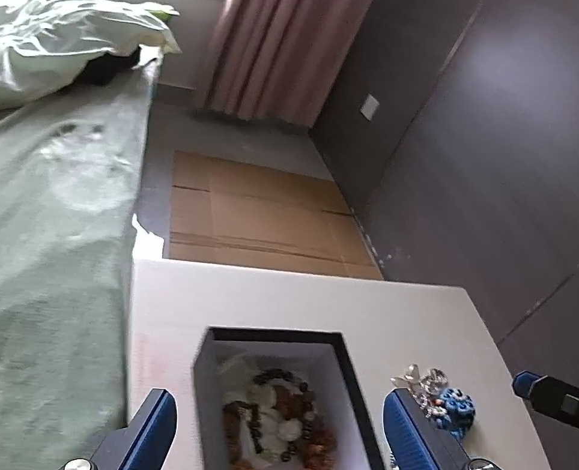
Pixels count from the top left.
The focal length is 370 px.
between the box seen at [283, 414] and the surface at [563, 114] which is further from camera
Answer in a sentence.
Out of the box seen at [283, 414] and the surface at [563, 114], the one further from the camera is the surface at [563, 114].
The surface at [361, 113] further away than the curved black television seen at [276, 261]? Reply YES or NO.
No curved black television in view, so I can't say.
